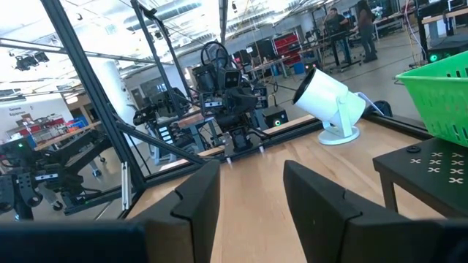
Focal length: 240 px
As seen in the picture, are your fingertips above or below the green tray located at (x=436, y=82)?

below

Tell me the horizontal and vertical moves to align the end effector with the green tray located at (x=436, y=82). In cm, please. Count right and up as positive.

[13.4, 2.8]

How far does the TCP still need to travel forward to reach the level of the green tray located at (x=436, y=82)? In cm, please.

7.3

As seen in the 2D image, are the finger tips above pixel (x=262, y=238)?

yes

